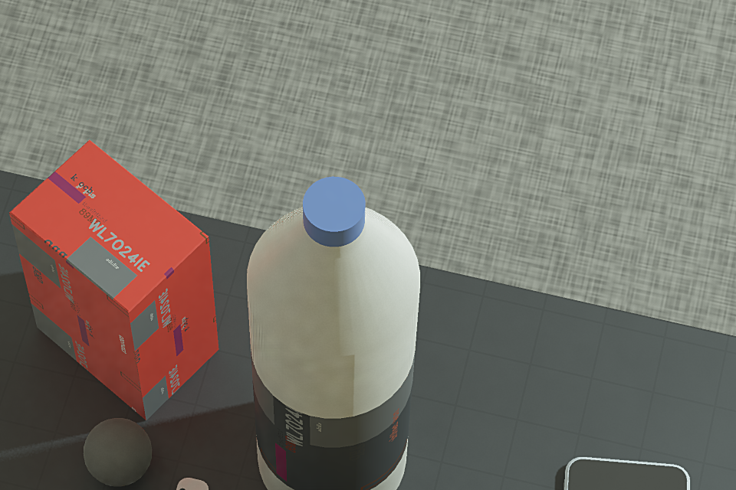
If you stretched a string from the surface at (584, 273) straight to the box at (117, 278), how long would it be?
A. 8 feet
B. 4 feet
B.
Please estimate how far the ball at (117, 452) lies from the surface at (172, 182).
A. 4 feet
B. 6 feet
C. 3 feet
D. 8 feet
A.
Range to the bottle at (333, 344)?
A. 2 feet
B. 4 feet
B.
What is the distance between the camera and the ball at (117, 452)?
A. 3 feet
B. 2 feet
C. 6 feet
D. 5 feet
D.
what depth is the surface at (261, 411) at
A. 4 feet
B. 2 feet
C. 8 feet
A.
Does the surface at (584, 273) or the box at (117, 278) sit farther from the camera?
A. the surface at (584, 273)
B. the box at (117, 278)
A.
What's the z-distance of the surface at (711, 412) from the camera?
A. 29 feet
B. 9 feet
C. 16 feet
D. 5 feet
D.
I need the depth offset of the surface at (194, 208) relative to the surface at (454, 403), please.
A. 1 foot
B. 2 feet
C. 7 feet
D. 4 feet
D.
